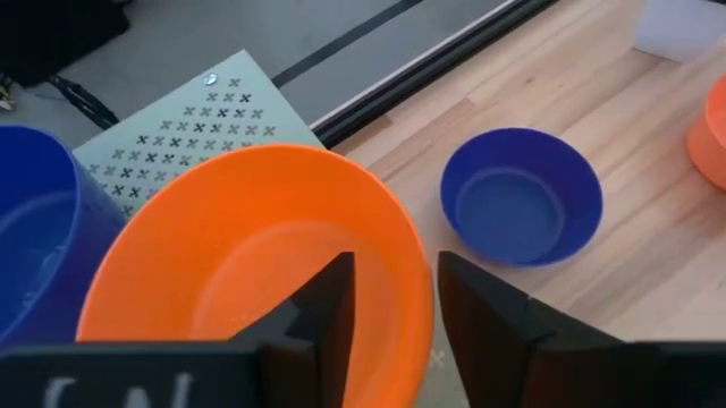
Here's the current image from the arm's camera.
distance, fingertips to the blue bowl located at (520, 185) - 10.4 in
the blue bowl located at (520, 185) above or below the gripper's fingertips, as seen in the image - above
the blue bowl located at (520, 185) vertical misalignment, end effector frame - down by 1.6 in
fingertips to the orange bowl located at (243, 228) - 3.4 in
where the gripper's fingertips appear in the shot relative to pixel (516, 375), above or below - above
